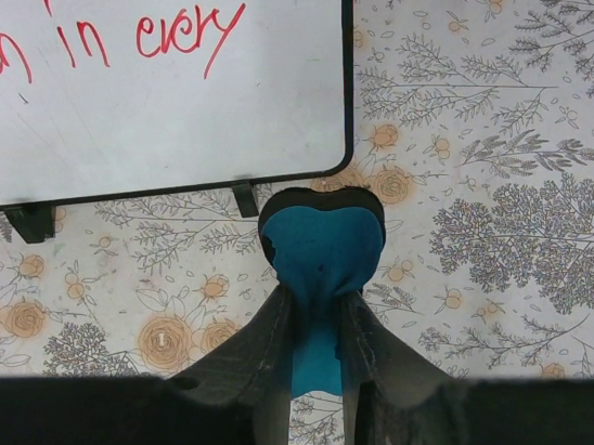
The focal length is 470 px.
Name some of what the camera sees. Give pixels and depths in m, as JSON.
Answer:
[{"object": "blue eraser", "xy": [323, 247], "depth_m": 0.129}]

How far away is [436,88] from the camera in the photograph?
365 mm

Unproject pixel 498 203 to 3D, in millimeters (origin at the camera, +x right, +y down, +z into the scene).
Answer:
(154, -15, 352)

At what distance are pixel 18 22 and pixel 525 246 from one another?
0.351 meters

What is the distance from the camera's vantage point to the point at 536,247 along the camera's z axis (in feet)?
1.138

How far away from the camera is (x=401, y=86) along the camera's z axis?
36.6 cm

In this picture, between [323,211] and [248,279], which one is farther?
[248,279]

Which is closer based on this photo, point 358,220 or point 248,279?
point 358,220

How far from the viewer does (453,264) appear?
1.140ft

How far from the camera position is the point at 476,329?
0.341 meters

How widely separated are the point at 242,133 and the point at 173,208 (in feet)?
0.311

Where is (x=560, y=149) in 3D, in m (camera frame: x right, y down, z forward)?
(0.205, -0.056, 0.356)

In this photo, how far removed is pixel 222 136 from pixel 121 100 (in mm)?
61

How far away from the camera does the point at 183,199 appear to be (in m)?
0.361

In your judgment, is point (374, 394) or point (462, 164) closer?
point (374, 394)

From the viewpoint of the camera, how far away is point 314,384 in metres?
0.151

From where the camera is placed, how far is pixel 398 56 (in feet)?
1.212

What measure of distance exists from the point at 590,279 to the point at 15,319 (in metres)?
0.432
